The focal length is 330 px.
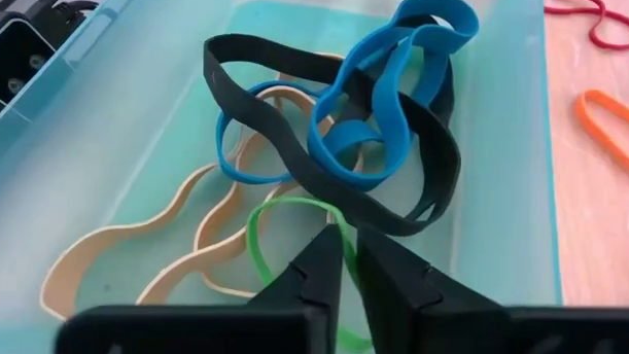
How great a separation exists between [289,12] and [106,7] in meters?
0.130

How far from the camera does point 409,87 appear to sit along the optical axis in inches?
7.77

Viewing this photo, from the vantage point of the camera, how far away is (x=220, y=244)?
139 mm

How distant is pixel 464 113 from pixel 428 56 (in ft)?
0.131

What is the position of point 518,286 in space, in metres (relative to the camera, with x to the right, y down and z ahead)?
(0.092, 0.049, 0.148)

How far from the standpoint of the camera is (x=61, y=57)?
0.651ft

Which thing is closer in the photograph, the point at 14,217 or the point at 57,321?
the point at 57,321

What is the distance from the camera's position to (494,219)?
0.164m

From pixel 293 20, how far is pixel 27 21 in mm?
153

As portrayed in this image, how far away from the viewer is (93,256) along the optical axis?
0.505 ft

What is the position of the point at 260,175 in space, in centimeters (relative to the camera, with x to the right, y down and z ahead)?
(-2.8, -0.1, 17.2)

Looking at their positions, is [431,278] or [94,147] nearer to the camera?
[431,278]

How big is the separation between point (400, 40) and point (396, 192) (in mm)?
79

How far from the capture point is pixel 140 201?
0.172m

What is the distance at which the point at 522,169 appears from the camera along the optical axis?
176 mm

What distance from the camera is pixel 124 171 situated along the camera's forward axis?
0.592 feet

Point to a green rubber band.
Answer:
(265, 214)

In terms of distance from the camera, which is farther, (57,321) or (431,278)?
(57,321)
